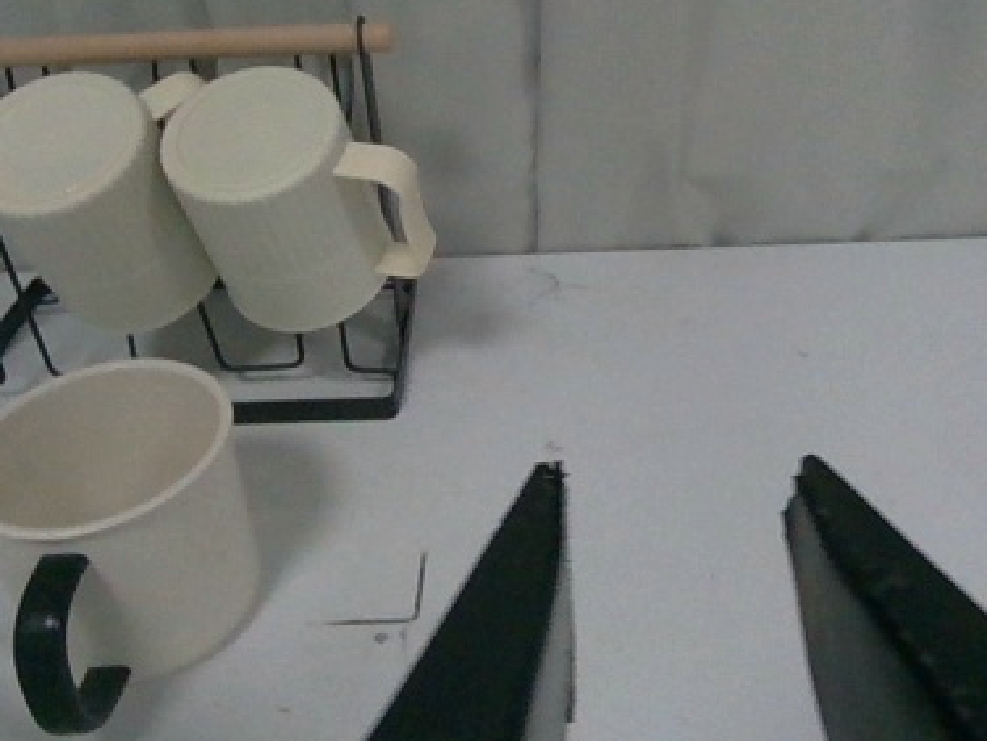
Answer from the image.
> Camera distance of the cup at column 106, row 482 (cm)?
Roughly 42.3 centimeters.
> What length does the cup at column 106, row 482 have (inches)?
Roughly 4.6 inches.
